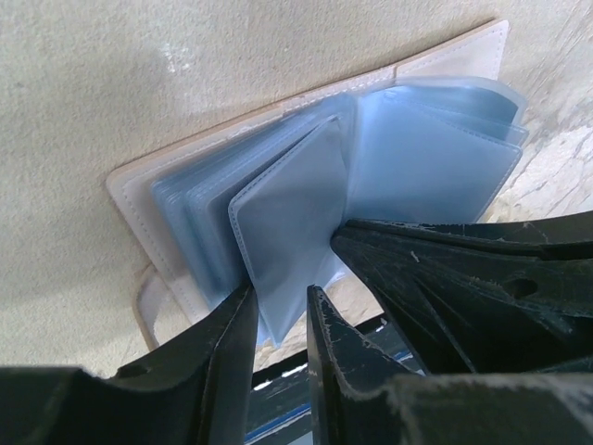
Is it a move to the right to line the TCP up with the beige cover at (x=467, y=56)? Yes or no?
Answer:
yes
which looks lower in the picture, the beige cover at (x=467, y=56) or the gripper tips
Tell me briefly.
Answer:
In the picture, the gripper tips appear lower than the beige cover at (x=467, y=56).
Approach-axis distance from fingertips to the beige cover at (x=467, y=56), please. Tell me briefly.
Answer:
Roughly 7.8 centimeters ahead of the tips.
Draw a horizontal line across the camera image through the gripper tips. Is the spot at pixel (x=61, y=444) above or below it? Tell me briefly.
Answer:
In the camera image, the spot at pixel (x=61, y=444) is below the gripper tips.
